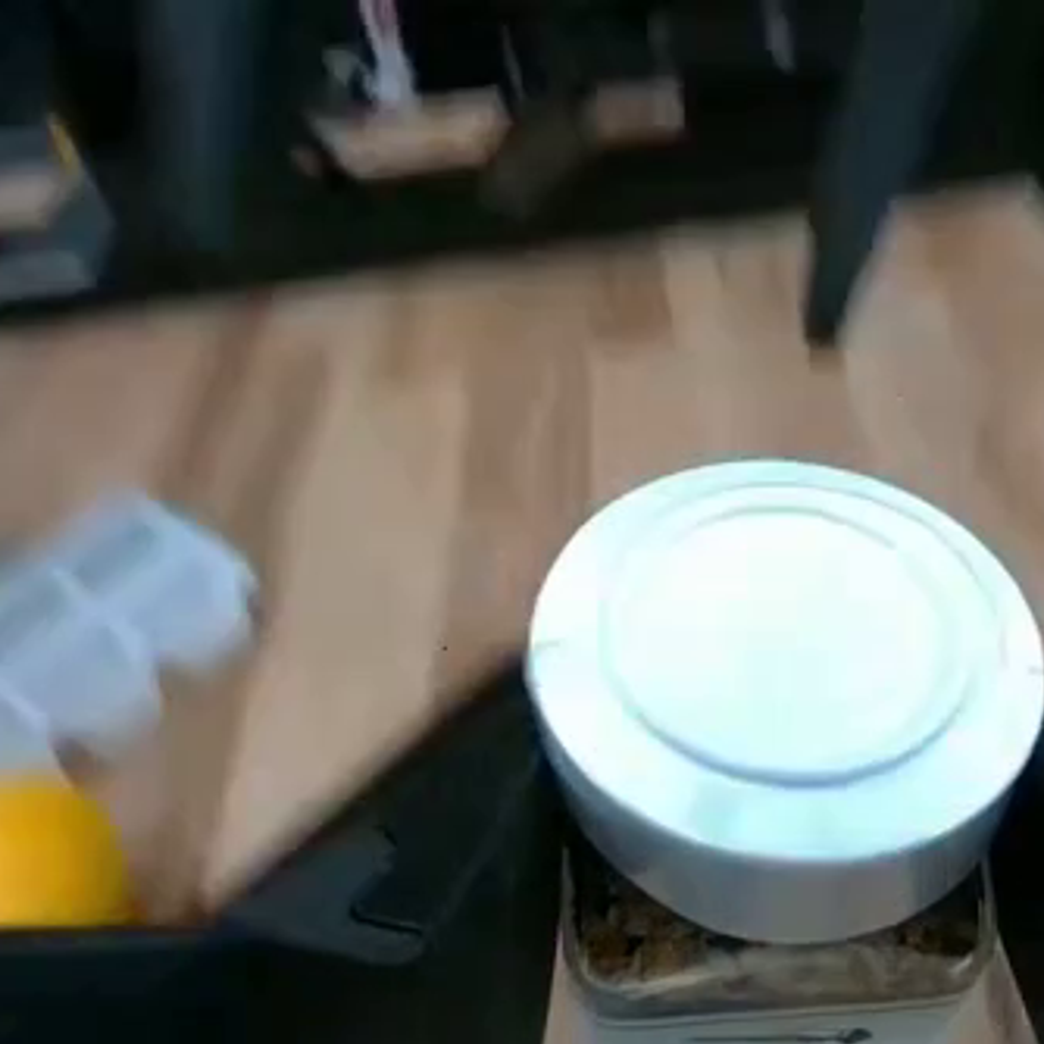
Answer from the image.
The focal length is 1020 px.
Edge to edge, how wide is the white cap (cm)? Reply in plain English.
Just about 4.3 centimetres.
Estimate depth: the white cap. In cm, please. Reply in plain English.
8.9 centimetres, roughly.
